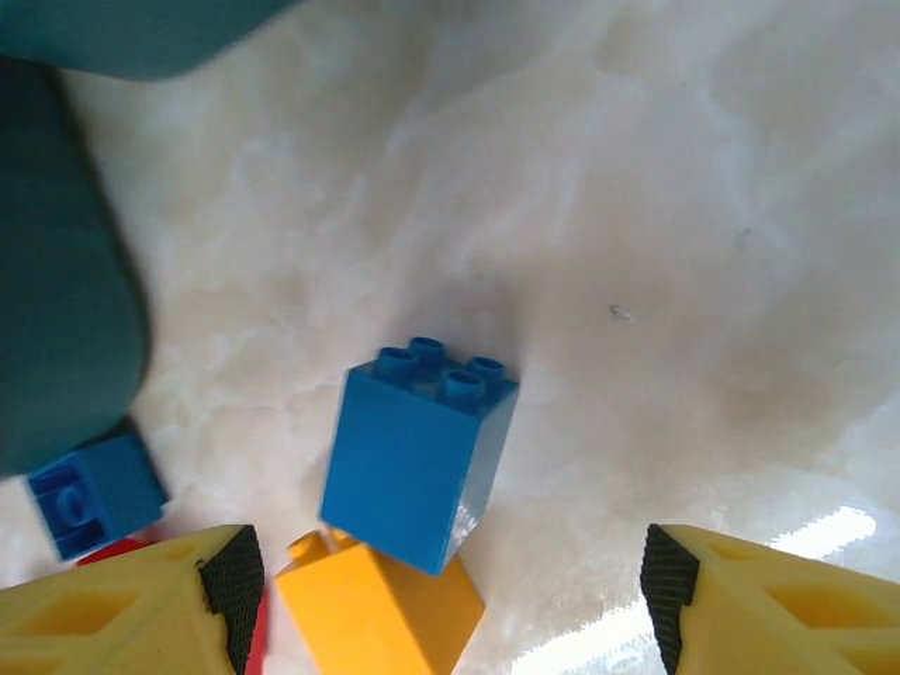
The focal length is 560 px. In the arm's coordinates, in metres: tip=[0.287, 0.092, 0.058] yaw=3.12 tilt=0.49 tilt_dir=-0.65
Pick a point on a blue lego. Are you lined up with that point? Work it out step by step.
Blue lego: pixel (423, 425)
Where the gripper would land: (533, 451)
Offset right in the image: about -0.015 m
Offset up in the image: about 0.015 m
Image right, in the arm's axes = (cos(yaw), sin(yaw)) = (cos(3.12), sin(3.12)) = (-1.000, 0.022)
Image up, in the arm's axes = (-sin(yaw), cos(yaw)) = (-0.022, -1.000)
Move = offset right * image right + offset up * image up = -0.015 * (-1.000, 0.022) + 0.015 * (-0.022, -1.000) = (0.015, -0.015) m
New position = tip + move = (0.287, 0.092) + (0.015, -0.015) = (0.302, 0.077) m
Distance to move = sqrt(0.015^2 + (-0.015)^2) = 0.021 m
Lined up (within 0.02 m)? 0.021 >= 0.02, so no
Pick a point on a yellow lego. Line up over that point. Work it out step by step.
Yellow lego: pixel (370, 615)
Where the gripper would land: (533, 451)
Offset right in the image: about -0.029 m
Offset up in the image: about -0.034 m
Image right, in the arm's axes = (cos(yaw), sin(yaw)) = (cos(3.12), sin(3.12)) = (-1.000, 0.022)
Image up, in the arm's axes = (-sin(yaw), cos(yaw)) = (-0.022, -1.000)
Move = offset right * image right + offset up * image up = -0.029 * (-1.000, 0.022) + (-0.034) * (-0.022, -1.000) = (0.030, 0.033) m
New position = tip + move = (0.287, 0.092) + (0.030, 0.033) = (0.317, 0.125) m
Distance to move = sqrt(0.030^2 + 0.033^2) = 0.045 m
Lined up before moving (within 0.02 m)? 0.045 >= 0.02, so no
